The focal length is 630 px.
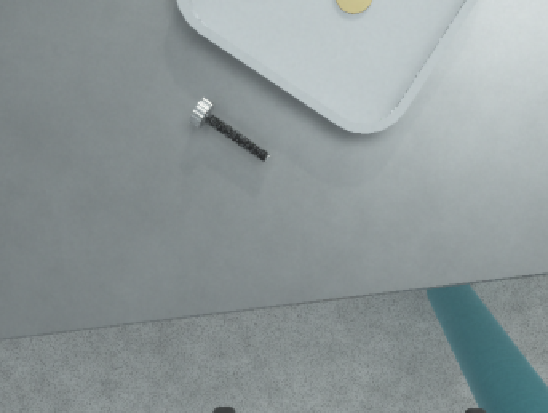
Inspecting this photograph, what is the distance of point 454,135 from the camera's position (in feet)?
1.375

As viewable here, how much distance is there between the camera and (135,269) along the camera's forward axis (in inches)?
17.99

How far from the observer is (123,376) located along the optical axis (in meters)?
1.429

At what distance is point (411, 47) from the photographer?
41.3cm

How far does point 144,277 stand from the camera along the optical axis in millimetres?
457

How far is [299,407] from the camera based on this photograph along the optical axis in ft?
4.560

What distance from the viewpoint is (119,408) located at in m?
1.440

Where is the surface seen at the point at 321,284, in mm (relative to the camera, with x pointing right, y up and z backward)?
(34, -55, -442)

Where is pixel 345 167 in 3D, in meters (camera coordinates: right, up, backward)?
(0.049, 0.026, -0.430)

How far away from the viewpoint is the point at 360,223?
43.4 centimetres
